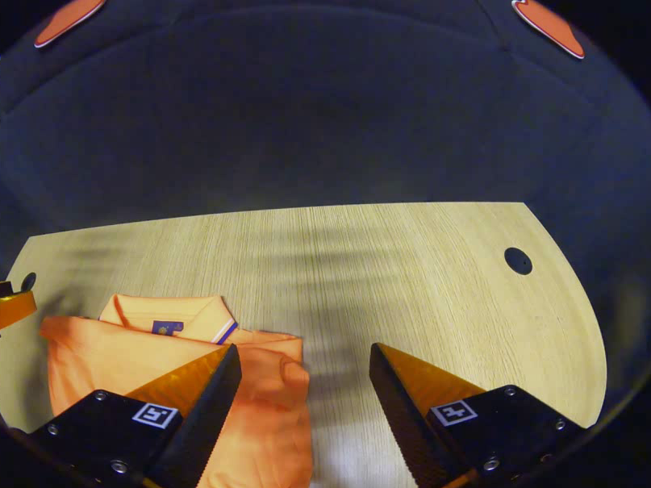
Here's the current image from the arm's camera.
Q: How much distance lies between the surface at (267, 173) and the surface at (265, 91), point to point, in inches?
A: 4.9 in.
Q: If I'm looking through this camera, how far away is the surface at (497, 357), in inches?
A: 8.4 in.
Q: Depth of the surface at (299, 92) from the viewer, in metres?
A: 0.208 m.
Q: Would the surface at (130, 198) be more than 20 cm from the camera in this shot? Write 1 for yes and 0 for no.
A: 1
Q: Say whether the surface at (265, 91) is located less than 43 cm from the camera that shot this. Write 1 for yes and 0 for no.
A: 1
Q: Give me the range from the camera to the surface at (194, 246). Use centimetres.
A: 31.5 cm.
